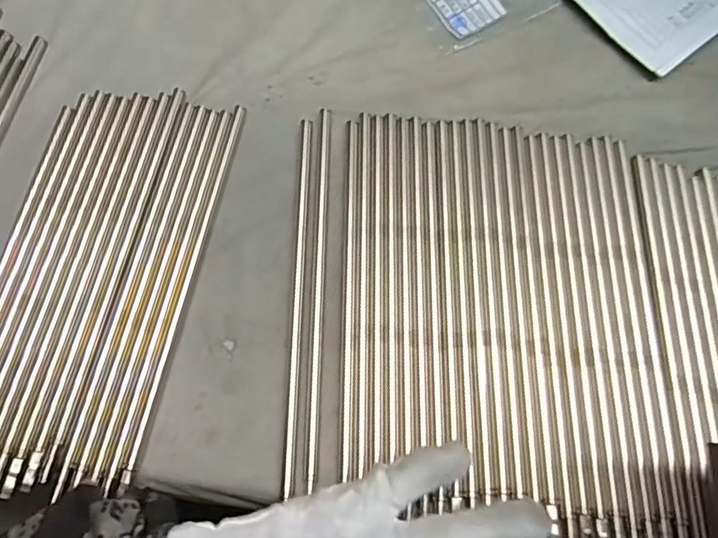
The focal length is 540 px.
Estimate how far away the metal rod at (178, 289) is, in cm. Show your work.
Edge pixels: (225, 110), (111, 469)
True span ≈ 21.4 cm
Apparent span = √((225 − 111)² + (469 − 110)²) = 377 px
Depth = focal length × true span / apparent span = 540 × 21.4 / 377 = 30.7 cm
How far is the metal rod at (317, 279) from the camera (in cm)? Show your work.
Edge pixels: (325, 109), (310, 491)
True span ≈ 21.5 cm
Apparent span = √((325 − 310)² + (491 − 109)²) = 382 px
Depth = focal length × true span / apparent span = 540 × 21.5 / 382 = 30.4 cm
